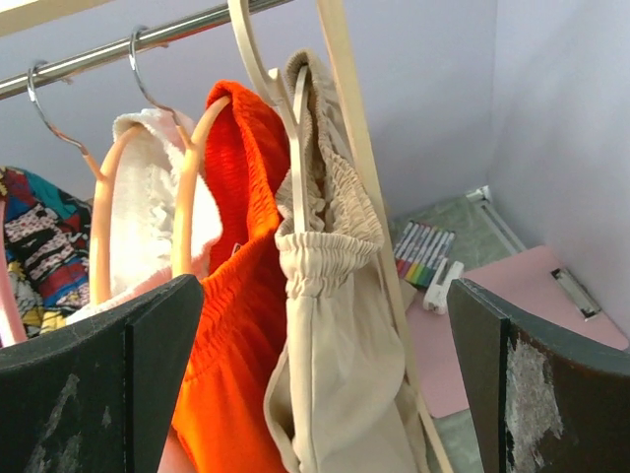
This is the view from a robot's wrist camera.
Looking at this photo, would you say the pink clipboard at (526, 296) is nearer to the camera than the beige garment at (338, 326)? Write 1 for yes and 0 for no.
Answer: 0
Give the 3D distance separating the beige garment at (338, 326) and the orange garment at (240, 296). [inches] Round it.
Answer: 3 inches
Can you tell how far the orange garment at (240, 296) is from the camera, in inches? Round it.
Answer: 11 inches
What's the range from the camera to the surface at (542, 328), in inches? Round it.
Answer: 4 inches
I wonder if the surface at (423, 311) is further away from the camera than the surface at (212, 411). Write 1 for yes and 0 for no.
Answer: 1
depth from camera for the surface at (579, 27)
[inches] Round it.
Answer: 19 inches
Estimate how far from the lens the surface at (554, 450) is. [inches] Round it.
Answer: 3 inches
